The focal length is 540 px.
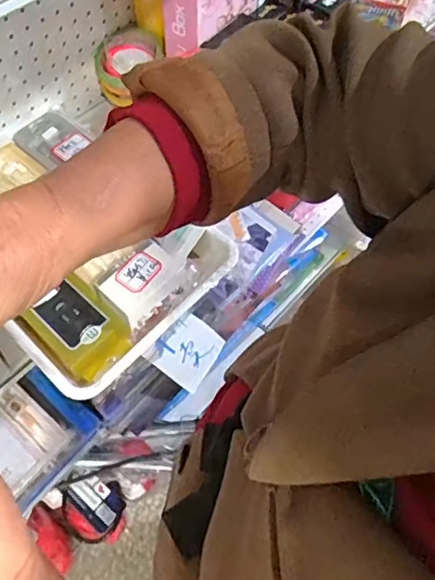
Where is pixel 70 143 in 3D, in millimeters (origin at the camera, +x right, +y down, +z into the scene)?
(-200, -199, 709)

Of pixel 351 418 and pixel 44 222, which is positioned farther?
pixel 351 418

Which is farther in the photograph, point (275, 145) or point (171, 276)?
point (171, 276)

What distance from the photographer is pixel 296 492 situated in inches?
10.68

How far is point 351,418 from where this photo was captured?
0.806 feet

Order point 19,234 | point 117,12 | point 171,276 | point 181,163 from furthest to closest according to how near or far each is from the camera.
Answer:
point 117,12 → point 171,276 → point 181,163 → point 19,234

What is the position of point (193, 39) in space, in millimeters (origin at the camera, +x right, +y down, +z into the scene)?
(-33, -349, 721)

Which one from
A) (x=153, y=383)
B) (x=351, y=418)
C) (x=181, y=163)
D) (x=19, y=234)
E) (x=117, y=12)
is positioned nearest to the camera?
(x=19, y=234)

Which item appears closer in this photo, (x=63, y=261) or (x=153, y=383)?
(x=63, y=261)

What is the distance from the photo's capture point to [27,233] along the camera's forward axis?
0.672ft

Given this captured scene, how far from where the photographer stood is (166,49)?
0.759m

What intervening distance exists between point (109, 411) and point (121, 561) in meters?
0.580

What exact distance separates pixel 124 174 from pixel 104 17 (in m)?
0.621

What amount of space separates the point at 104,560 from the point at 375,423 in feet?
4.055

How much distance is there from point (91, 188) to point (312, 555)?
0.176 m

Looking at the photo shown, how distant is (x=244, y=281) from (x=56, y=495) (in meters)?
0.549

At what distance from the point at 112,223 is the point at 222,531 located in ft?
0.598

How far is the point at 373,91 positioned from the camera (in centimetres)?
28.0

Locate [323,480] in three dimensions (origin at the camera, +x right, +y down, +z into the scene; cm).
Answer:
(4.6, 8.2, 25.8)

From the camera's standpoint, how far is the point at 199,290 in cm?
63.7

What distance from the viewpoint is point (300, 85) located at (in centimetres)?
29.2

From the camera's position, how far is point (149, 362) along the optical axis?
889mm

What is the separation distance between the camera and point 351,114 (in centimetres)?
28.2
